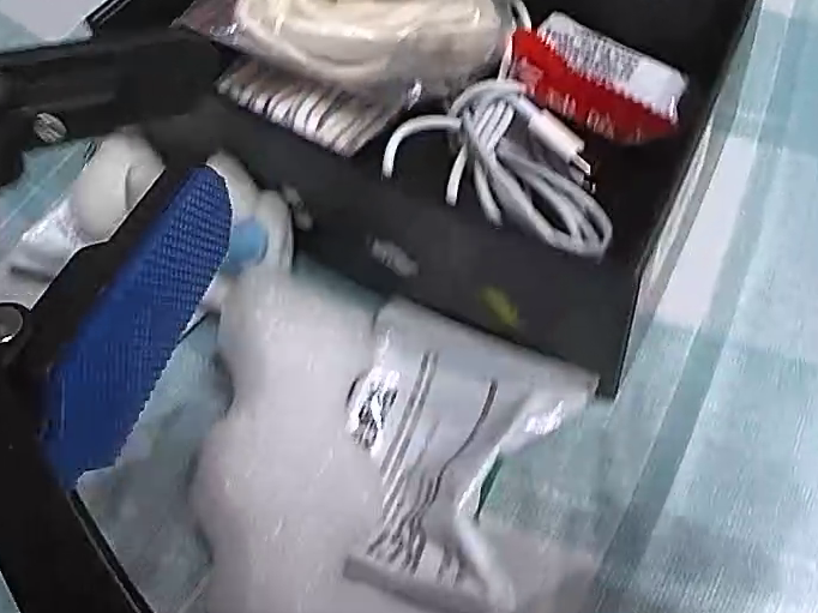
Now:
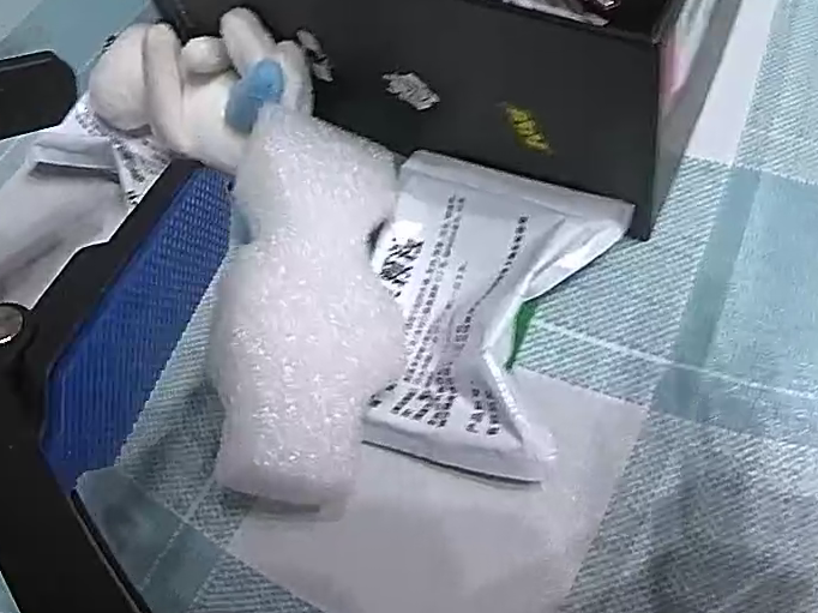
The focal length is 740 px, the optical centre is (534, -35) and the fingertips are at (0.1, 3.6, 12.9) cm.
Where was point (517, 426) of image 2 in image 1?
[482, 575]
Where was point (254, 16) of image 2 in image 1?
[238, 162]
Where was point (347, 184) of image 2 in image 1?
[326, 341]
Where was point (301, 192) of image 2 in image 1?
[284, 354]
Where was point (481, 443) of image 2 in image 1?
[448, 588]
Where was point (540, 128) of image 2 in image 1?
[514, 308]
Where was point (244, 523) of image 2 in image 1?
out of view
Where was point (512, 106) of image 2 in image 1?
[489, 288]
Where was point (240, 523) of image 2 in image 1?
out of view
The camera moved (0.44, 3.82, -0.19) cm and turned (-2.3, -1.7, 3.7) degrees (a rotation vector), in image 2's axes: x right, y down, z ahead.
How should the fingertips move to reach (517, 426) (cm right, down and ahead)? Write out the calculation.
Same point in image 1: (482, 575)
Lens distortion: too large to triangulate
Depth by eye ≈ 13.2 cm
Right of the camera ≈ -0.3 cm
Down from the camera ≈ 9.6 cm
Offset = (right, down, depth) − fingertips = (-0.3, 9.6, 13.2) − (0.1, 3.6, 12.9) = (-0.4, 6.0, 0.3) cm
Would the fingertips close on that exact spot? no
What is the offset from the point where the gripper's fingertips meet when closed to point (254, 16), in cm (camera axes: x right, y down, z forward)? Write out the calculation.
Same point in image 1: (238, 162)
Lens distortion: too large to triangulate
Depth by eye ≈ 19.6 cm
Right of the camera ≈ -7.8 cm
Down from the camera ≈ 1.4 cm
Offset = (right, down, depth) − fingertips = (-7.8, 1.4, 19.6) − (0.1, 3.6, 12.9) = (-7.9, -2.2, 6.7) cm
Would the fingertips close on that exact spot? no
